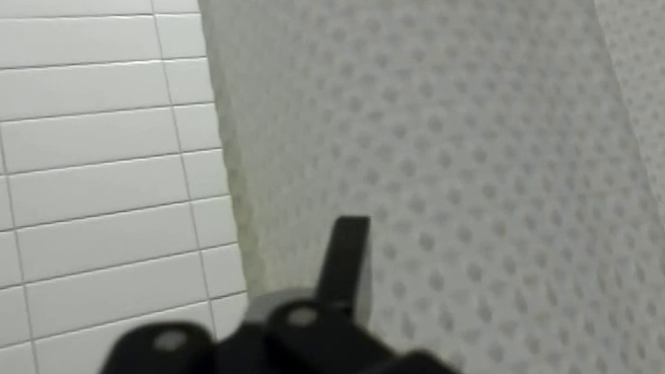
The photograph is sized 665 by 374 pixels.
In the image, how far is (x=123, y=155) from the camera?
1.182 meters

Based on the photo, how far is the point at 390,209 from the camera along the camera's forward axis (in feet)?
0.590

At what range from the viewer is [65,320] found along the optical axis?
1.107m

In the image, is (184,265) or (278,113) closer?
(278,113)

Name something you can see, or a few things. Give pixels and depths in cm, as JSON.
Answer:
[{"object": "tiles", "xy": [75, 103], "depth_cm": 117.5}, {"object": "curtain", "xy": [455, 82], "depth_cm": 18.7}]

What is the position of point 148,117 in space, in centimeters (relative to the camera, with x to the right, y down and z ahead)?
(-28.9, -11.1, 120.6)

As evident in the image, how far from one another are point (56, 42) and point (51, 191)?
235mm

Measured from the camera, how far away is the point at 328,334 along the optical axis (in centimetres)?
11.1

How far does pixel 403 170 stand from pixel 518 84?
44 millimetres

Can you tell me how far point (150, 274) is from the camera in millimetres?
1157

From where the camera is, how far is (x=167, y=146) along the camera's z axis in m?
1.206

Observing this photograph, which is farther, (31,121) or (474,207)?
(31,121)

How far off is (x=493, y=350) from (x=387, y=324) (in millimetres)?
26

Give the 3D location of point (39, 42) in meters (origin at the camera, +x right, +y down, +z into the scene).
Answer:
(-0.441, -0.222, 1.176)

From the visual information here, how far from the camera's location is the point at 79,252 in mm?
1132

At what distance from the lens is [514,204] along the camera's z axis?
7.19 inches

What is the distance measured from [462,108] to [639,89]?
17.2 cm

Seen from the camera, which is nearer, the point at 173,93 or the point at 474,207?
the point at 474,207
